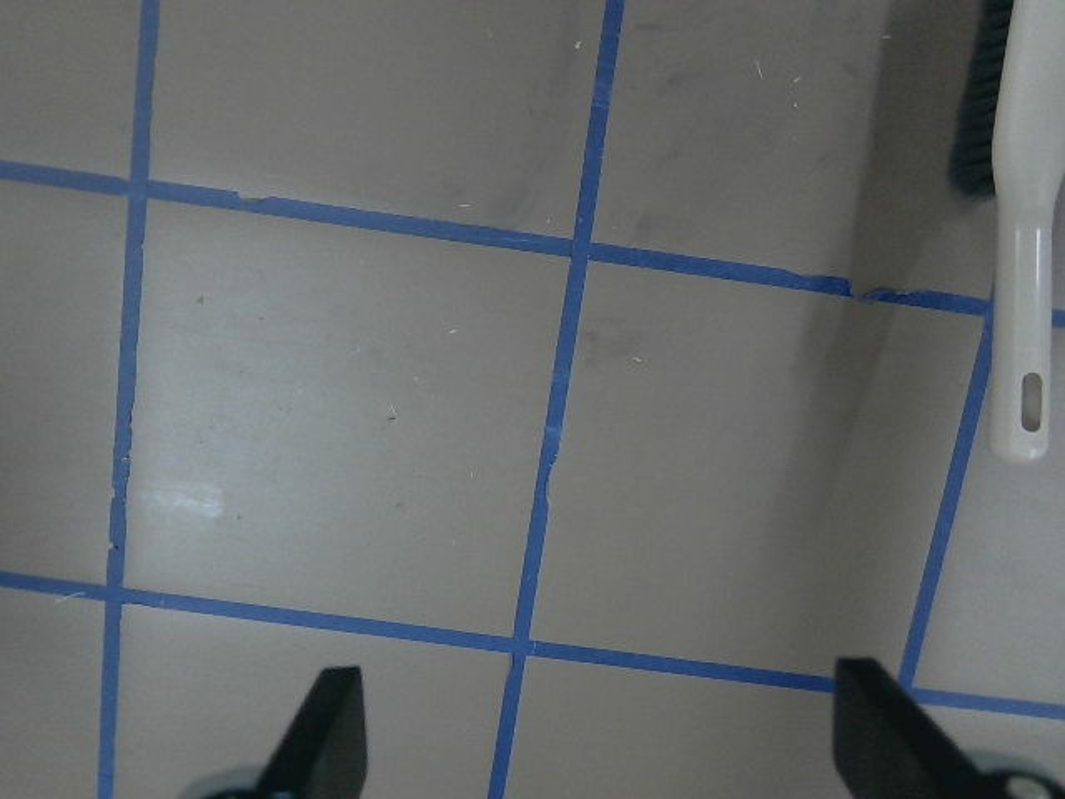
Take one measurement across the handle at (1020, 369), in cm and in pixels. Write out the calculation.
Actual span ≈ 11.9 cm
Edges: (1018, 462), (1024, 212)
Span in the image = √((1024 − 1018)² + (462 − 212)²) = 250 px
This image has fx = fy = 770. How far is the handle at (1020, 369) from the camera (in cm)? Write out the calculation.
Depth = focal length × actual span ÷ span in the image = 770 × 11.9 ÷ 250 = 36.7 cm
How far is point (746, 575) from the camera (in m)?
0.462
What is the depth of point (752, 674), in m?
0.474
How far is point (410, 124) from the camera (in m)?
0.415
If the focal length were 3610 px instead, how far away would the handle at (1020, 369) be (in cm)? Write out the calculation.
Depth = focal length × actual span ÷ span in the image = 3610 × 11.9 ÷ 250 = 171.8 cm
